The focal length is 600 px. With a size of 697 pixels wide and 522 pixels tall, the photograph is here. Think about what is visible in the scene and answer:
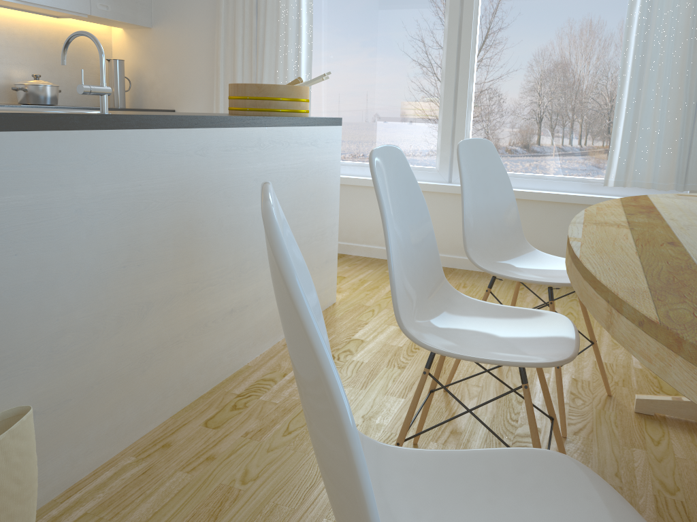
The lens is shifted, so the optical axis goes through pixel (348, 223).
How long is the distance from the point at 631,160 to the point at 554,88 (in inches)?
24.9

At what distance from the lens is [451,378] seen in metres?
2.16

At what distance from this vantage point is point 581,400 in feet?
7.00

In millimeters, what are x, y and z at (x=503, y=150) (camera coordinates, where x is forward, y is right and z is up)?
(3799, 976, 458)

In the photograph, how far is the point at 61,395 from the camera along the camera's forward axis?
4.91ft

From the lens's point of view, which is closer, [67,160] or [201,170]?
[67,160]

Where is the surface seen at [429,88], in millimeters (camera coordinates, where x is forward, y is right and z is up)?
(3915, 524, 879)

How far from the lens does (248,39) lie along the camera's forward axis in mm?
4170

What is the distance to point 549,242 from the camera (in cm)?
369

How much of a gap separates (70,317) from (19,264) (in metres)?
0.21

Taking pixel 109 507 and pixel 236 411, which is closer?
pixel 109 507

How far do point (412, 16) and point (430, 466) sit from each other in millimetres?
3452

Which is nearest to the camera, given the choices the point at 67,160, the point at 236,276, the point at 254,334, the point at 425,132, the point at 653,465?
the point at 67,160

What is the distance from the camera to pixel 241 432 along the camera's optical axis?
184 cm

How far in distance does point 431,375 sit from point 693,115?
102 inches

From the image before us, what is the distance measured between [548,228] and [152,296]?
8.61ft

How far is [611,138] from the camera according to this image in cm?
343

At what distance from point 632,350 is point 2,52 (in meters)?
4.18

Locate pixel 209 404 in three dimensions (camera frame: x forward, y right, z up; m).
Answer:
(2.01, -0.46, -0.61)

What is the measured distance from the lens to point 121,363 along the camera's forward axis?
1.68m

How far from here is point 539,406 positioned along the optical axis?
208 centimetres

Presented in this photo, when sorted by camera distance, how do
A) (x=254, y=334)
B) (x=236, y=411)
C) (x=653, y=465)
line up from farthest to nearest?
1. (x=254, y=334)
2. (x=236, y=411)
3. (x=653, y=465)

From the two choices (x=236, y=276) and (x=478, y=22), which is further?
(x=478, y=22)
